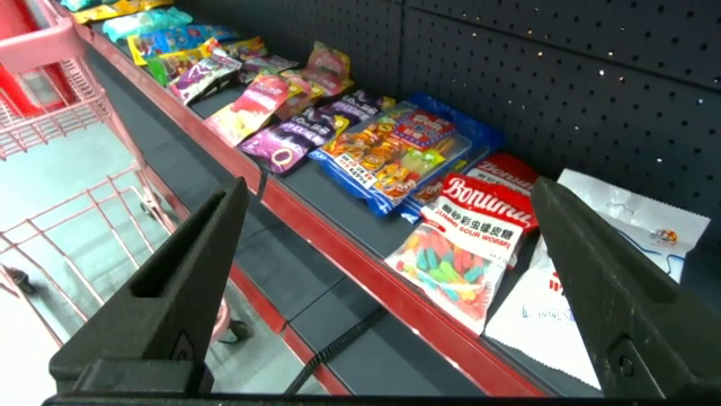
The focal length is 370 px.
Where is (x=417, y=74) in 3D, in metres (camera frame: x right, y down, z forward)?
(0.094, -0.214, 0.625)

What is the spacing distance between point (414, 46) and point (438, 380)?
0.608 metres

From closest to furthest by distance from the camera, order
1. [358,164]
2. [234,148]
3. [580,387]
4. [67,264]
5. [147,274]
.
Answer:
[147,274] < [580,387] < [358,164] < [234,148] < [67,264]

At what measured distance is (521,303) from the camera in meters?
0.364

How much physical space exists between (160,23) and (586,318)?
3.750 feet

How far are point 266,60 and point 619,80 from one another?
2.231 feet

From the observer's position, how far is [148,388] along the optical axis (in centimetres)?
6.1

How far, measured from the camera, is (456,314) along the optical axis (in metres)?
0.373

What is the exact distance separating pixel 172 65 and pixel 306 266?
525 mm

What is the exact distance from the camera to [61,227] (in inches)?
44.51

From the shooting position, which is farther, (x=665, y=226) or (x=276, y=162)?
(x=276, y=162)

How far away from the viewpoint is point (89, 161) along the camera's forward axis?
1.371 metres

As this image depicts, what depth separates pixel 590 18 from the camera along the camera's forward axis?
1.340 feet

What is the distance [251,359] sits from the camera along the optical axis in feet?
2.780

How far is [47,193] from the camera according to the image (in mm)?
1262

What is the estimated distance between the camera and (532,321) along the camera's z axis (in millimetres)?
353

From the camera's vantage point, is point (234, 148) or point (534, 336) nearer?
point (534, 336)

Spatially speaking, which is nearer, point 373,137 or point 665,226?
point 665,226

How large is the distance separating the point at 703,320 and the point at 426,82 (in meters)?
0.592

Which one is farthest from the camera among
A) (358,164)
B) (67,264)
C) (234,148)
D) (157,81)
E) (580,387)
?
(67,264)

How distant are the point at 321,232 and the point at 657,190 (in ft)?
1.356

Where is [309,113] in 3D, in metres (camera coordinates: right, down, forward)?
(-0.091, -0.154, 0.644)

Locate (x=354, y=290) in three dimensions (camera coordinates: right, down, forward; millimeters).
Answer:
(-16, 201, 845)
